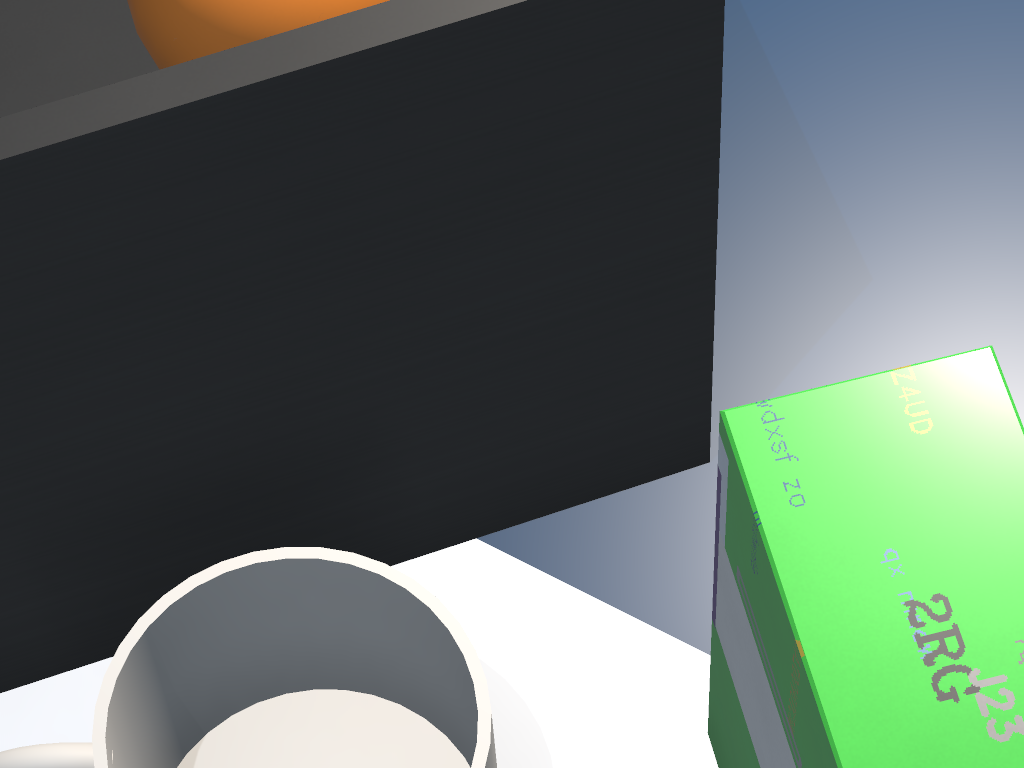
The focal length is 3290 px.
**From the camera, how far is point [106, 143]?**
Approx. 64.7 cm

**Tell me the distance between the camera and point [343, 755].**
Approx. 80.9 cm

**which one closer to camera, point [194, 33] or point [851, 654]?**
Point [851, 654]

**how far away is point [851, 654] from point [343, 755]**
Approx. 20.2 cm

**How far back from the lens is point [439, 471]?**
Approx. 80.6 cm

